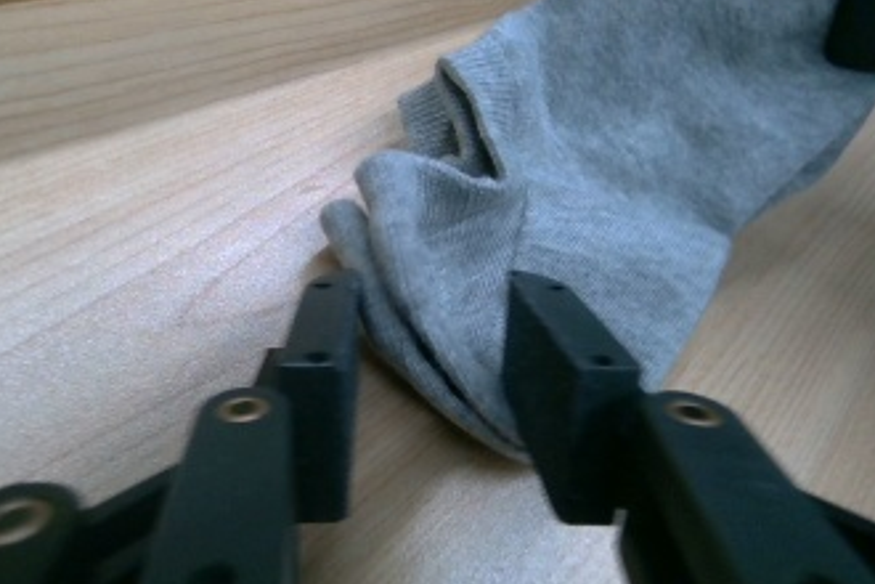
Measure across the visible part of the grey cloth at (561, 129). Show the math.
Physical size ≈ 7.1 cm
Opposite edges: (460, 51), (725, 256)
Apparent size = √((725 - 460)² + (256 - 51)²) = 335 px
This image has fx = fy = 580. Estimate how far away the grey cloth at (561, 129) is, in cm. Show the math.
Depth = focal length × physical size / apparent size = 580 × 7.1 / 335 = 12.3 cm
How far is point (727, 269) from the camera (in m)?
0.163
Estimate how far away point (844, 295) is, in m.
0.175
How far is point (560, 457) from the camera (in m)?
0.072
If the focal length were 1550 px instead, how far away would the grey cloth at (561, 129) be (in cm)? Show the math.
Depth = focal length × physical size / apparent size = 1550 × 7.1 / 335 = 32.9 cm
